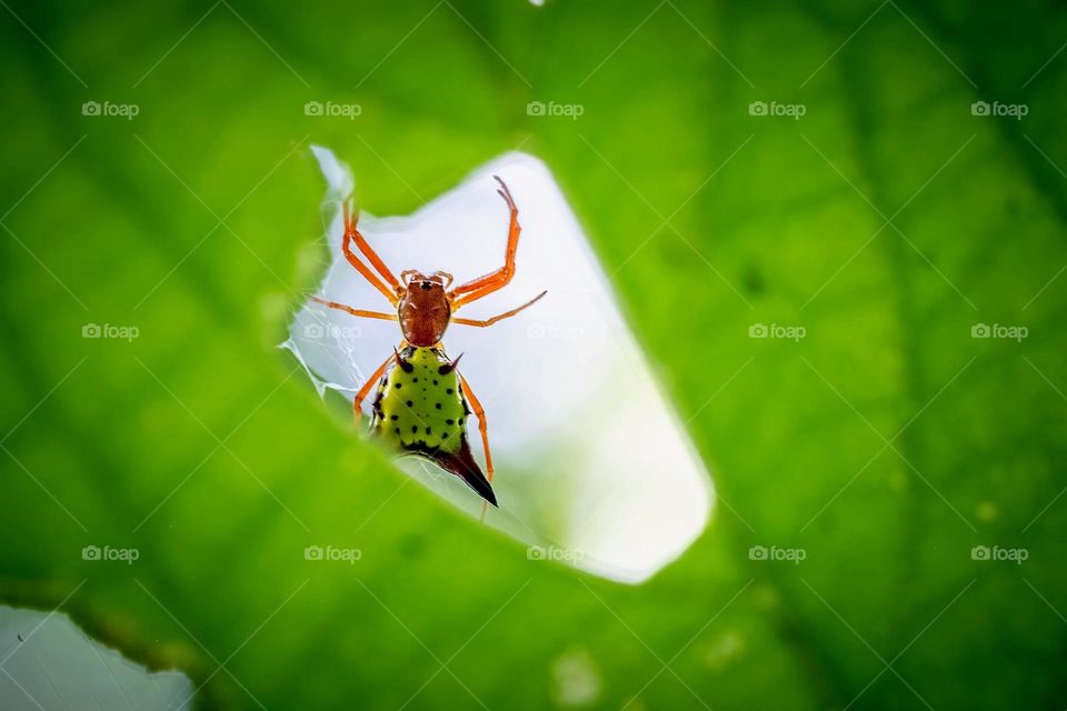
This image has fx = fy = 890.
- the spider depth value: 37 millimetres
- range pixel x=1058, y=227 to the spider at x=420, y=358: 23 millimetres
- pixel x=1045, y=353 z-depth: 30 millimetres
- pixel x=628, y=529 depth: 30 millimetres
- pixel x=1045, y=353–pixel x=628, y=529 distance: 15 millimetres
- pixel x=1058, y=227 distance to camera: 30 millimetres
